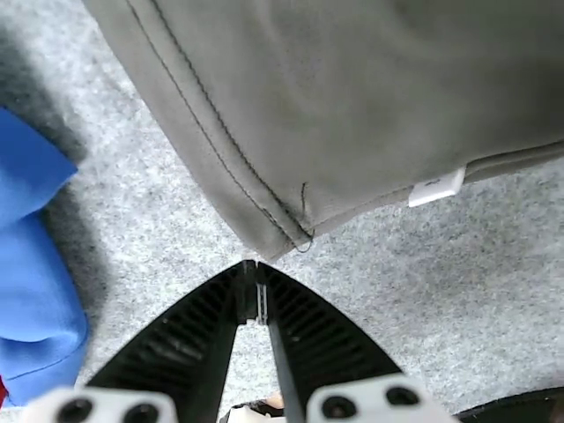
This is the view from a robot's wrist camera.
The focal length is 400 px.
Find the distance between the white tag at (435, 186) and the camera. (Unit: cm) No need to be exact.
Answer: 14 cm.
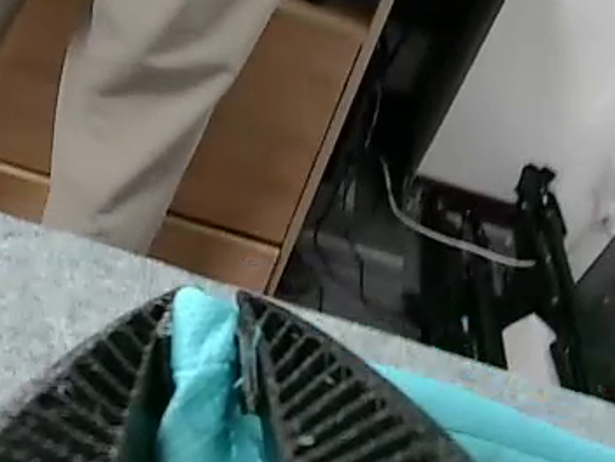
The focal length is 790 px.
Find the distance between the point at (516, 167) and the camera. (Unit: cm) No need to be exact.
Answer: 134 cm.
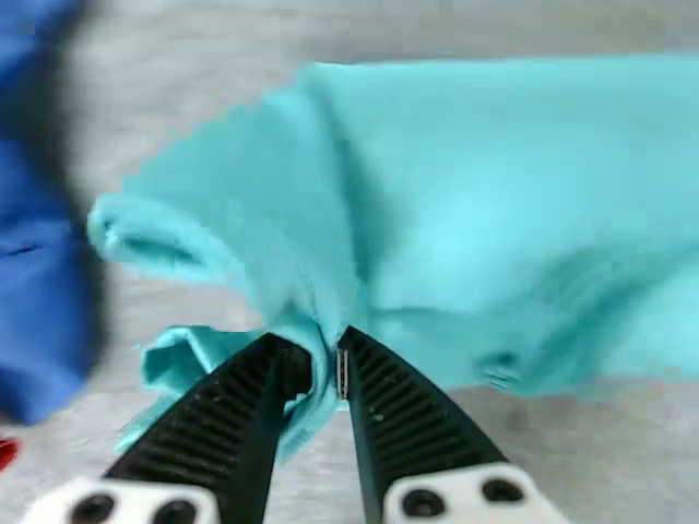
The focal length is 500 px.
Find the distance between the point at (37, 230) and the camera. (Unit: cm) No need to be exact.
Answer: 20 cm.
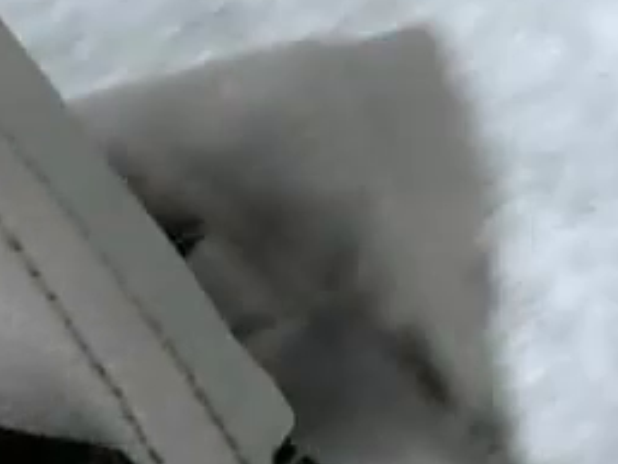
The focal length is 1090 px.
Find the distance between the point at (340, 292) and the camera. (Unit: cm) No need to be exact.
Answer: 22 cm.
